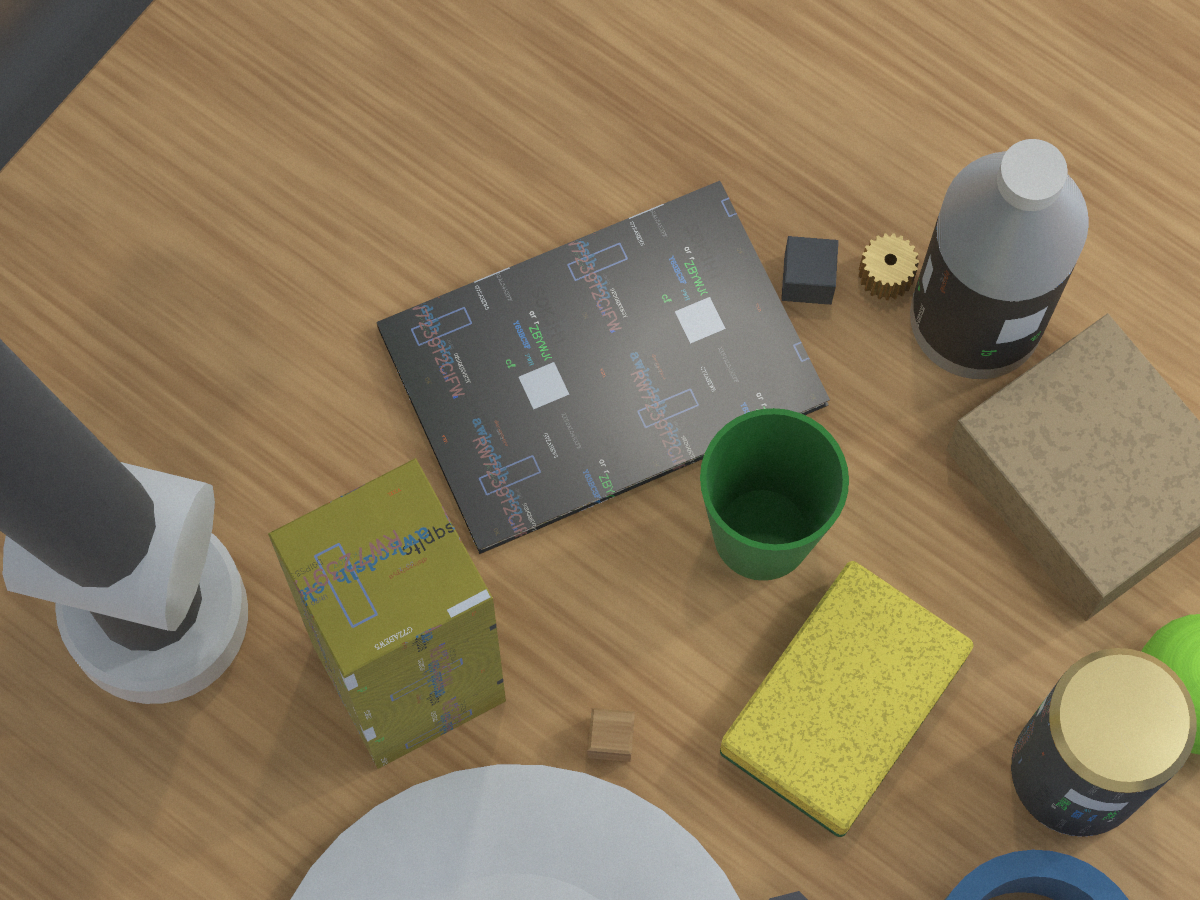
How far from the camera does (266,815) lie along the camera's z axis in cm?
130.4

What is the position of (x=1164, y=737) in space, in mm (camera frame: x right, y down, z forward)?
(252, 128, 1194)

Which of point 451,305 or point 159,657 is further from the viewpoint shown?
point 451,305

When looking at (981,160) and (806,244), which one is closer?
(981,160)

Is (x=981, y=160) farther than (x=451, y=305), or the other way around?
(x=451, y=305)

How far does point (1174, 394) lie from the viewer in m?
1.322

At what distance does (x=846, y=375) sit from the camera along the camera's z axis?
4.515ft

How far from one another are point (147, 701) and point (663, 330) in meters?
0.320

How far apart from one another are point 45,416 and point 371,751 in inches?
14.18

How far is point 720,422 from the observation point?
4.456ft

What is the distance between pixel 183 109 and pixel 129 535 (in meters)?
0.368

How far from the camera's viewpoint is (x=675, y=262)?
1.385 metres

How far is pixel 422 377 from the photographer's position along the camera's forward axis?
1365 millimetres

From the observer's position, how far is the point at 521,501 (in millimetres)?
1345

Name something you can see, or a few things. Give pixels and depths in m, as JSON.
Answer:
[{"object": "block", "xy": [810, 270], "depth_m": 1.366}, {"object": "gear", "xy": [888, 266], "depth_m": 1.373}]

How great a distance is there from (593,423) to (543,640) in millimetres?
114

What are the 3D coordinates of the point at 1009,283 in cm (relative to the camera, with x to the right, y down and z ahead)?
(19.1, -7.8, 125.2)

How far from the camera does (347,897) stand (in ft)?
4.201
